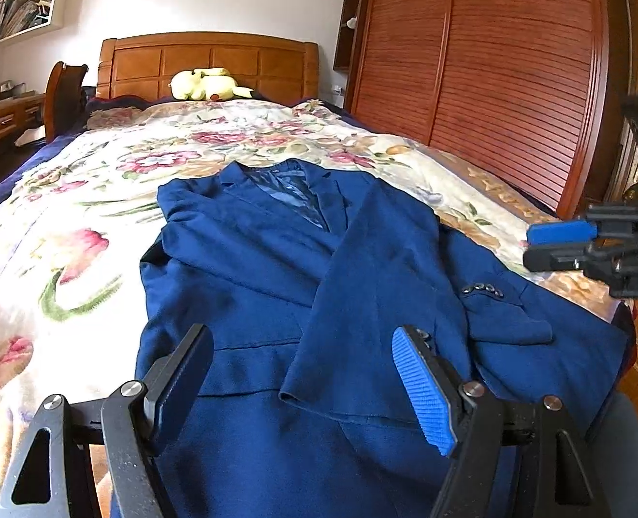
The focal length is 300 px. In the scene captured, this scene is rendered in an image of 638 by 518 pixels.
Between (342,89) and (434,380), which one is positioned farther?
(342,89)

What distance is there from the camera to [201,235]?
299 mm

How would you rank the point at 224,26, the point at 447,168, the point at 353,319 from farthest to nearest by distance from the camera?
1. the point at 224,26
2. the point at 447,168
3. the point at 353,319

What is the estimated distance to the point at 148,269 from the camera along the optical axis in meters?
0.258

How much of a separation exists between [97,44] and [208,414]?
2080mm

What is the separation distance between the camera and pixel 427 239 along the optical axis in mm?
388

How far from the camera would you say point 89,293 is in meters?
0.229

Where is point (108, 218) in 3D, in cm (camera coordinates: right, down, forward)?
(-30.6, -5.9, 35.2)

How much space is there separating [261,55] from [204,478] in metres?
1.976

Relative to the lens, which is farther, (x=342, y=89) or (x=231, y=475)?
(x=342, y=89)

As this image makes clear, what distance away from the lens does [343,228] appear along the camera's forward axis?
42.5 centimetres

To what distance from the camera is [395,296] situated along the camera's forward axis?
0.907 ft

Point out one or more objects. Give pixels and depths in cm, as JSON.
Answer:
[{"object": "floral bedspread", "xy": [83, 200], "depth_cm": 38.8}]

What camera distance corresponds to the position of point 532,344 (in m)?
0.231

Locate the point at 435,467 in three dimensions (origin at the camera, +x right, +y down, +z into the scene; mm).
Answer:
(69, 120, 131)

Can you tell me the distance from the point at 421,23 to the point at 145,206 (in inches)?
53.93

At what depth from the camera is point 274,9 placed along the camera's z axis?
140.6 centimetres

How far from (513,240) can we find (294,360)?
0.516m
